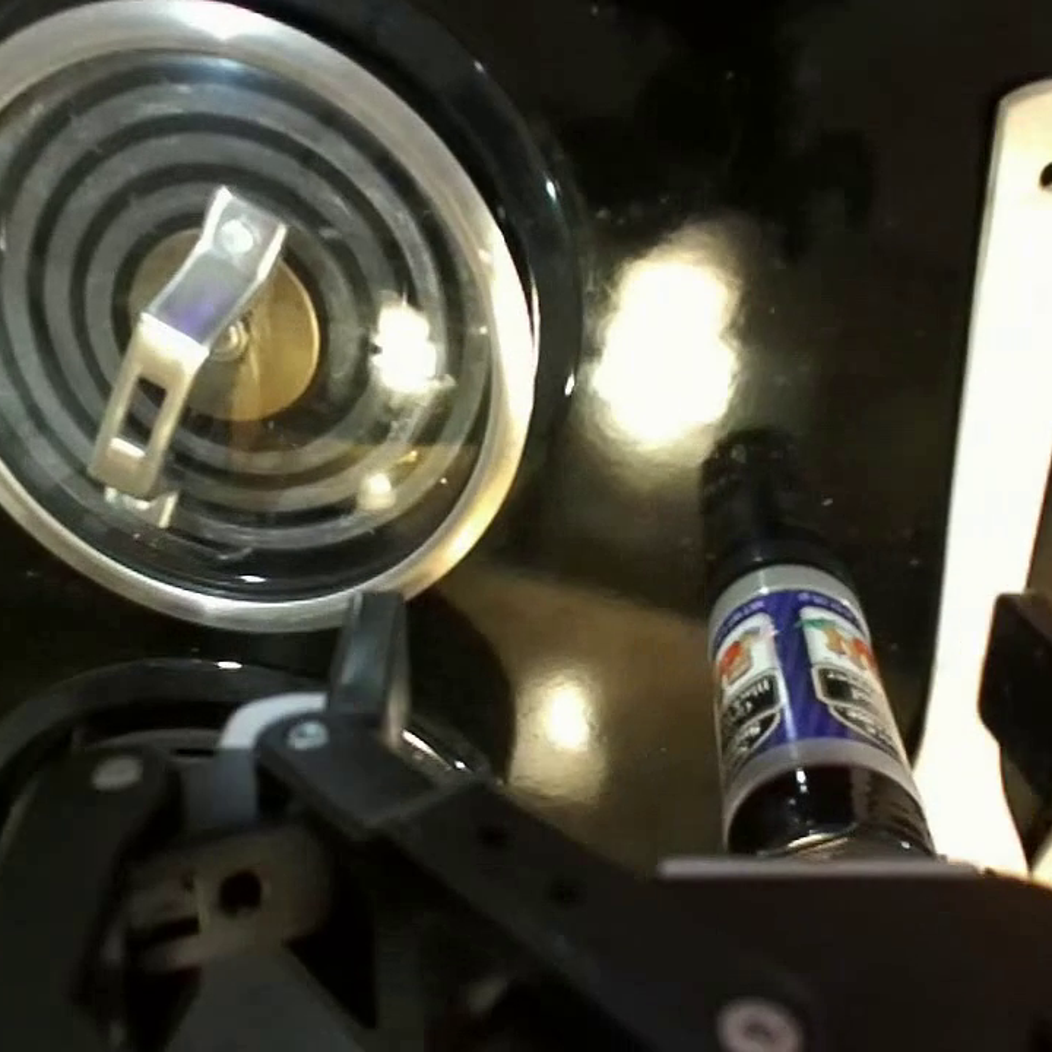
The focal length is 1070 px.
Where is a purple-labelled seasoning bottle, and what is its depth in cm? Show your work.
Pixel: (799, 674)
Endpoints: (714, 681), (869, 634)
Span in the image = √((869 - 714)² + (681 - 634)²) = 162 px
Actual span ≈ 4.3 cm
Distance = focal length · actual span / span in the image = 1070 · 4.3 / 162 = 28.4 cm
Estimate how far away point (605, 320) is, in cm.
29.0
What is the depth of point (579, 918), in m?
0.08
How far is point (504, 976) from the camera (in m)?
0.08
